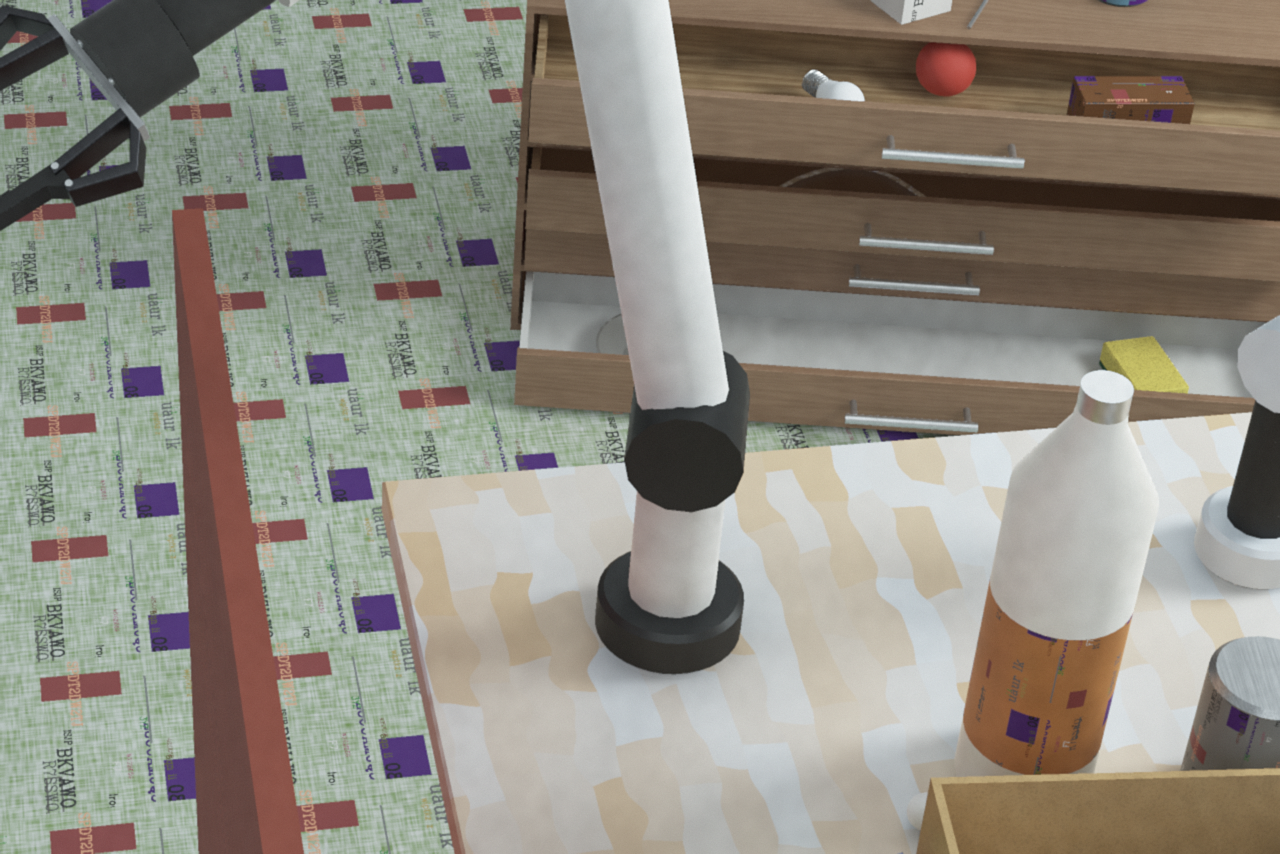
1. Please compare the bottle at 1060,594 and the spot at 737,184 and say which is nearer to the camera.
It looks like the bottle at 1060,594 is nearer.
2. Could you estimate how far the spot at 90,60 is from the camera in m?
1.71 metres or so.
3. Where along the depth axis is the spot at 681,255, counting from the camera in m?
Somewhere near 1.66 metres.
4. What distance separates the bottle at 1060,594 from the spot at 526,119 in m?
Straight line: 1.55 metres.
